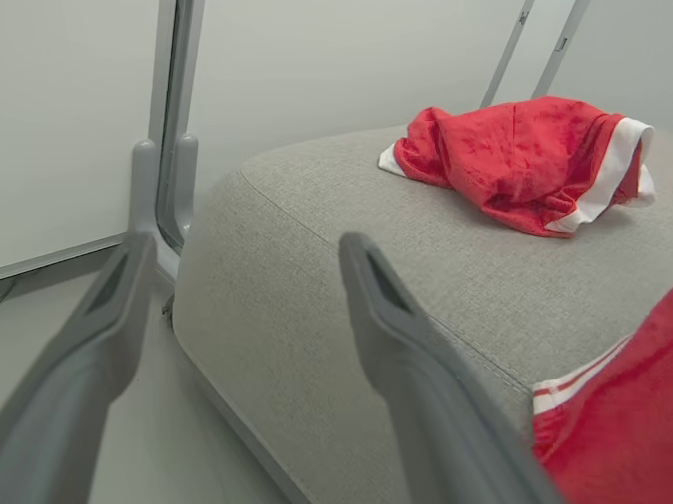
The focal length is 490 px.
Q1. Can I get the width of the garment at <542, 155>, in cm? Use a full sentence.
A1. The estimated width of the garment at <542, 155> is 11 centimeters.

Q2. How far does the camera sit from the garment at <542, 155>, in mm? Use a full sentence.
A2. From the viewpoint of this photo, the garment at <542, 155> is 394 millimeters away.

